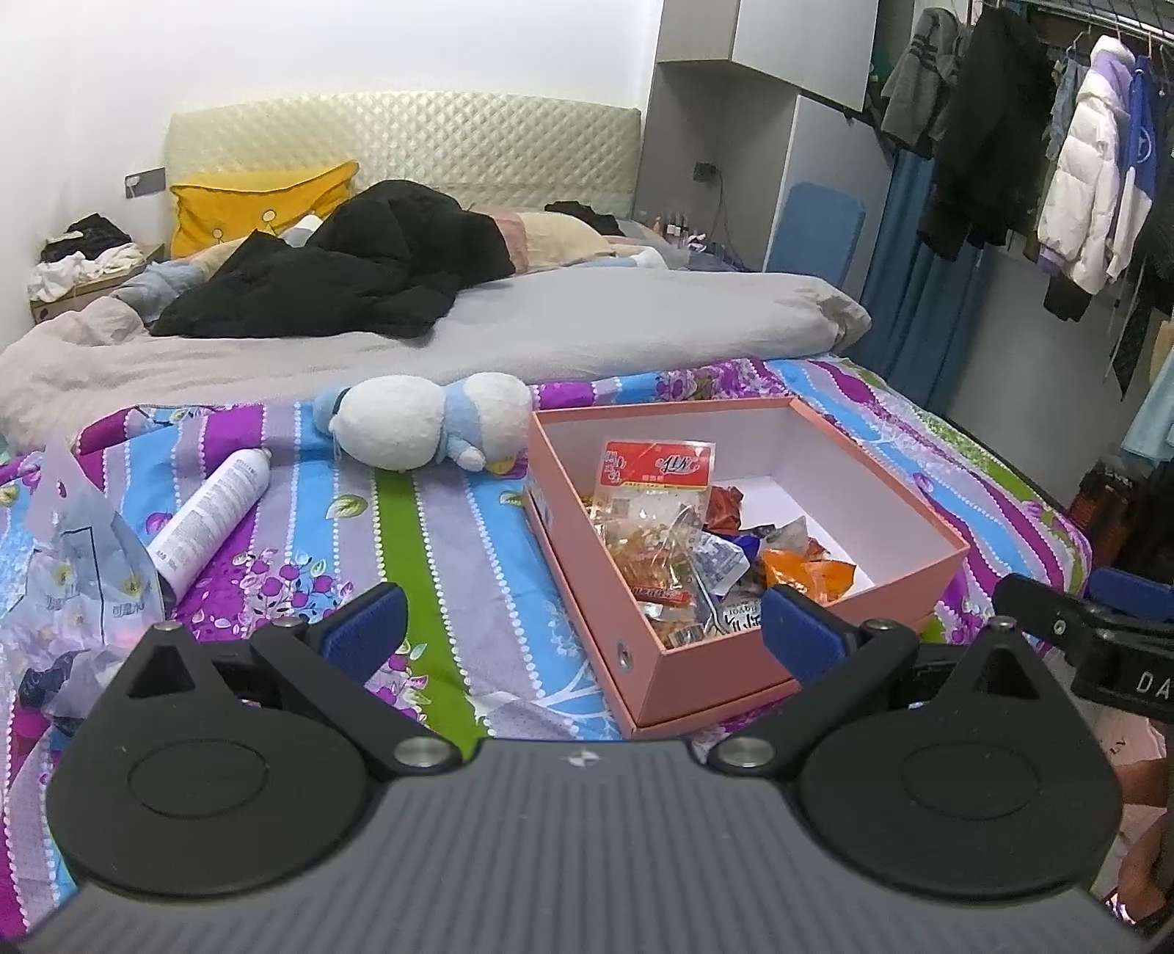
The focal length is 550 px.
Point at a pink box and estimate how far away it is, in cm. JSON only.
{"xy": [789, 461], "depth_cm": 66.7}
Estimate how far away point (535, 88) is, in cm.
175.5
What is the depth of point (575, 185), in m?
1.958
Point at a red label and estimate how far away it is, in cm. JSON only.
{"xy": [629, 461], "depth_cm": 52.6}
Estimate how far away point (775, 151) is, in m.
1.838
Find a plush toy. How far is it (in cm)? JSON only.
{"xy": [397, 422], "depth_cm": 55.9}
